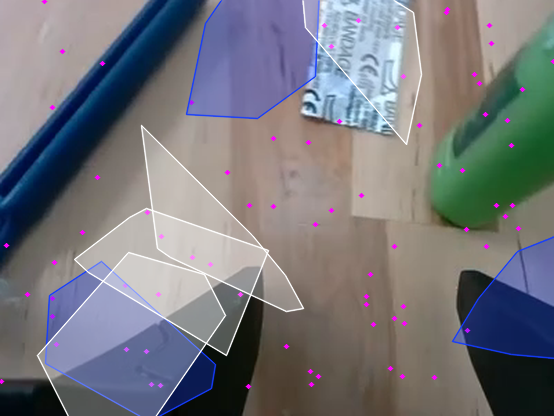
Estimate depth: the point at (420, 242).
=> 0.124 meters
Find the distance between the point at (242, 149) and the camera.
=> 0.127 meters
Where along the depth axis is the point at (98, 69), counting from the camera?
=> 0.120 meters
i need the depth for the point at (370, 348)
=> 0.113 meters
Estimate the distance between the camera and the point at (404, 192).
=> 0.129 meters
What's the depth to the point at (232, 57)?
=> 0.137 meters
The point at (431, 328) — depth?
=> 0.117 meters
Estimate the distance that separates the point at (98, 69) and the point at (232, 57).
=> 0.038 meters
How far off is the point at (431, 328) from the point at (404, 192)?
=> 0.039 meters
